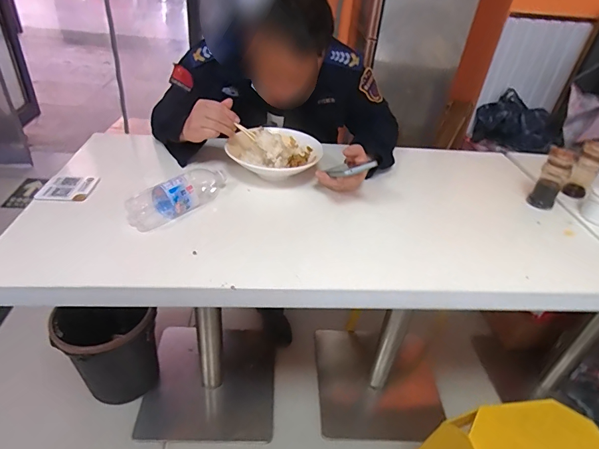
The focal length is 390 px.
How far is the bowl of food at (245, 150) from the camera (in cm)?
93.1
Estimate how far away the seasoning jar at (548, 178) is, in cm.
90.5
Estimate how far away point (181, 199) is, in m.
0.764
